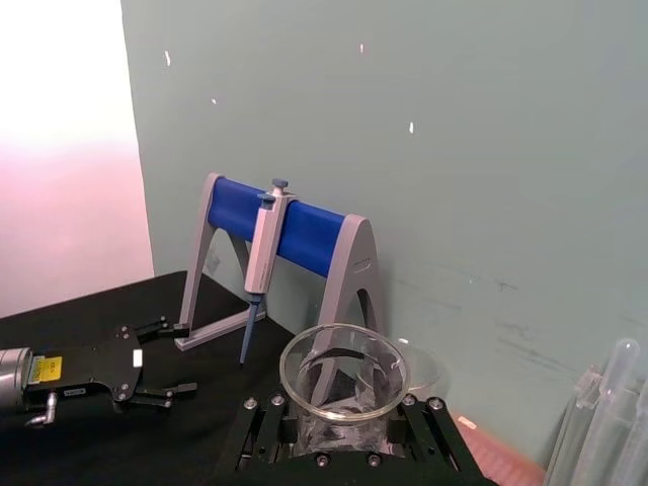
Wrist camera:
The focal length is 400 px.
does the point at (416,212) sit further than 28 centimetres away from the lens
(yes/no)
yes
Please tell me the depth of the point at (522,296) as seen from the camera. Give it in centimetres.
approximately 38.7 centimetres
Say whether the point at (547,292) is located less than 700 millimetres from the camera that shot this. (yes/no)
yes
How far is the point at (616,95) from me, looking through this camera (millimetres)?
approximately 301 millimetres
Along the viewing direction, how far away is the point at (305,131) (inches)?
approximately 22.1 inches
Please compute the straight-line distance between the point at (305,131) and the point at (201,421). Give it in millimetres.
approximately 408 millimetres
